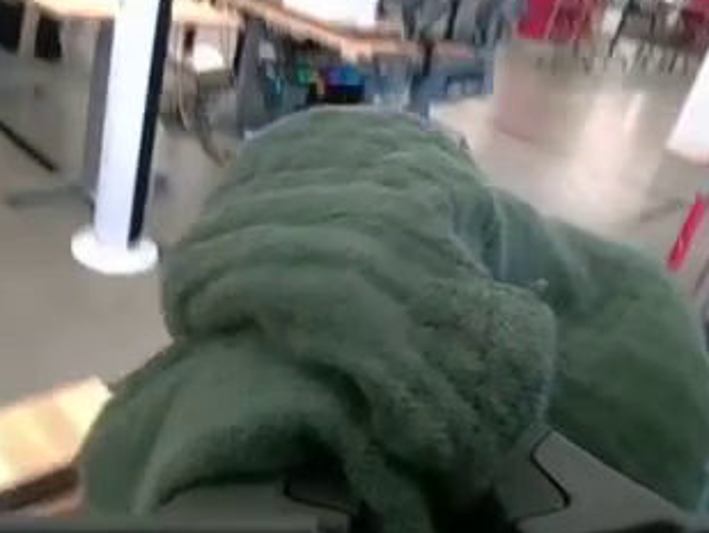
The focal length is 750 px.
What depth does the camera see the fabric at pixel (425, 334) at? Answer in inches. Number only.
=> 3.0
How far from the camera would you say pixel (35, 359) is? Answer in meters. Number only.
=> 1.852
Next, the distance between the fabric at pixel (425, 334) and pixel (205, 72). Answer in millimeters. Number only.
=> 3686
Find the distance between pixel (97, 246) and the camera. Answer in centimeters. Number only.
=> 238.5
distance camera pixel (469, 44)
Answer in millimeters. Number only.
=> 3253
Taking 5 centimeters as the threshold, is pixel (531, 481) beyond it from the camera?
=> yes
